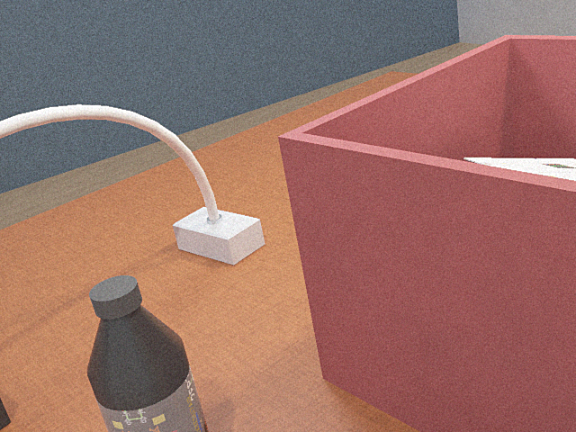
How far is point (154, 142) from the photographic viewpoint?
159.50 inches

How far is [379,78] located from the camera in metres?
1.455

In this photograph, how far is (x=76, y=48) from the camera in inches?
144.41

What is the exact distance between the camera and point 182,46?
3.974 metres

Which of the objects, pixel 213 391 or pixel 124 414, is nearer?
pixel 124 414

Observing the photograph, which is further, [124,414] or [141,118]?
[141,118]

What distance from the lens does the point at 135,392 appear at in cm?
41.0

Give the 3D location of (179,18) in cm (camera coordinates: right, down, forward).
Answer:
(-63.6, -115.8, 391.9)

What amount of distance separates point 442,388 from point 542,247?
151mm

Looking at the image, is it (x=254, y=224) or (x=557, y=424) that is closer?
(x=557, y=424)

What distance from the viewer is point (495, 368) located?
1.355 ft

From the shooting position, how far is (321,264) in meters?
0.506

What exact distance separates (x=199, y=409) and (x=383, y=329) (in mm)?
141

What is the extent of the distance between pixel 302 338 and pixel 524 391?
0.861ft

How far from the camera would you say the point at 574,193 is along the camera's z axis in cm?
32.4

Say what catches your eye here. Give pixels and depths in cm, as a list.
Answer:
- bottle (139, 365): 41.0 cm

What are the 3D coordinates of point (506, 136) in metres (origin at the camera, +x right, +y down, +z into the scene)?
(0.218, -0.079, 0.666)

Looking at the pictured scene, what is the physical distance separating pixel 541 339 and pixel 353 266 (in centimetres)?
14.4
